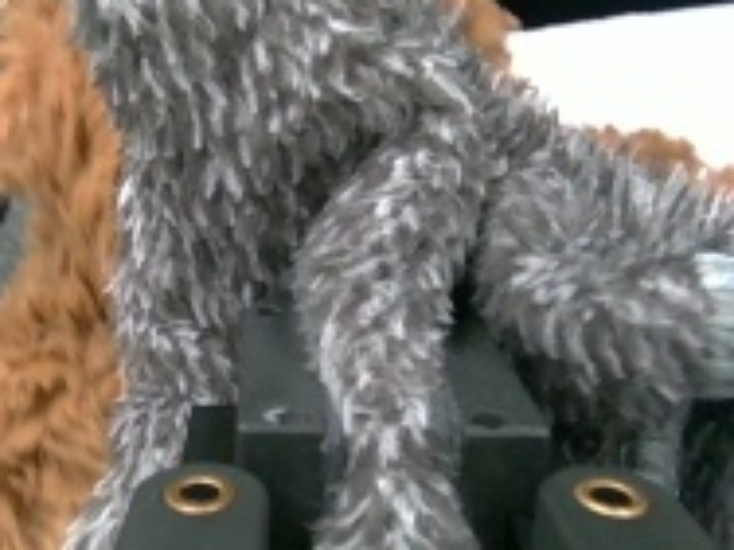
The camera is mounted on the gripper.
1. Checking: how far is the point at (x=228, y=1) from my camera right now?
8.9 cm.
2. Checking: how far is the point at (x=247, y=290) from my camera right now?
9.7 cm.
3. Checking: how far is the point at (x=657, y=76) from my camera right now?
48.2 cm.
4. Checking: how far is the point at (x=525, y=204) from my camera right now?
9.9 cm.
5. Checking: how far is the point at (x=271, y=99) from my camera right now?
9.1 cm.
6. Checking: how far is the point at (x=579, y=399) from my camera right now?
9.3 cm.
